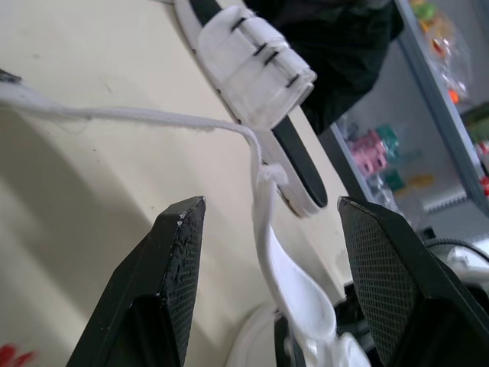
Say the depth of the broad white strap located at (262, 79). Give it in millimetres. Return JSON. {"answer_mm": 275}
Before I do anything, I need to know how wide the broad white strap located at (262, 79) is. Give it in millimetres. Return JSON. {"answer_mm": 106}
